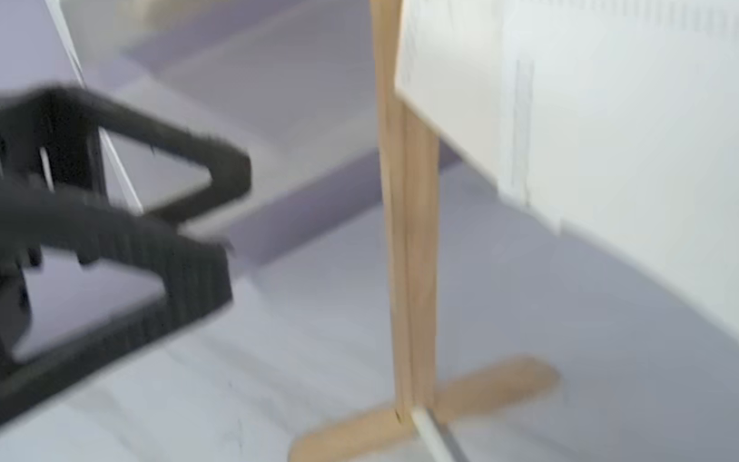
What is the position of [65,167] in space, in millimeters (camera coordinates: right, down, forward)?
(-114, -24, 216)

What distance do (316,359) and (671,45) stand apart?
0.450m

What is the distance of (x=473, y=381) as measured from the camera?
544 millimetres

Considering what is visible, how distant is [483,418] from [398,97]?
1.001 ft

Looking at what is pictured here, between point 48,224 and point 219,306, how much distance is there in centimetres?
4.2

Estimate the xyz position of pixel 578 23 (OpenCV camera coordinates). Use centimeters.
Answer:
(5.4, -5.2, 20.6)

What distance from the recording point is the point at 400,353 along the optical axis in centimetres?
46.0

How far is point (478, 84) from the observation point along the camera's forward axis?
9.92 inches

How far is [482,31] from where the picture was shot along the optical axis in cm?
24.2

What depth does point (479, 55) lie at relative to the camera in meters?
0.247

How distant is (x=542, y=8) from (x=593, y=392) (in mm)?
396

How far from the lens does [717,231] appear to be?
0.188 meters

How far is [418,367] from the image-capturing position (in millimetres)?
471

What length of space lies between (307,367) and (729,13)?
1.515 feet

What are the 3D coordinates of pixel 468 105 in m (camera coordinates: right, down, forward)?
(0.033, -0.042, 0.261)

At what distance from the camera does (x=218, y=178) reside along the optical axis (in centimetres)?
22.5

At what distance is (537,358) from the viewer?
1.846 feet

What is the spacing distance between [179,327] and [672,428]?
0.474m
